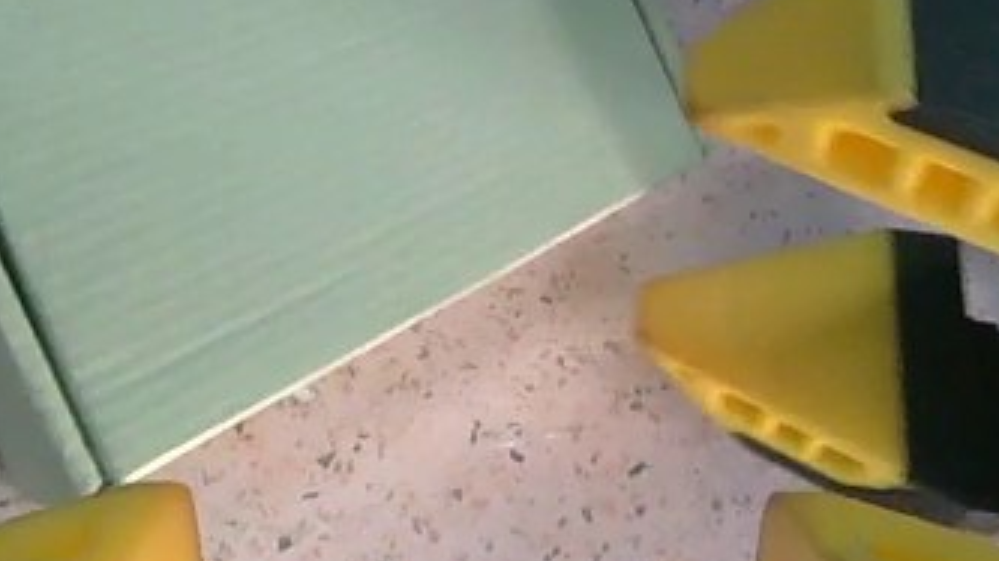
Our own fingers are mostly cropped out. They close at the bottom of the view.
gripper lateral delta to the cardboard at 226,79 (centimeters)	left: 4.2
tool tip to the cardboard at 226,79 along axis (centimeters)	10.7
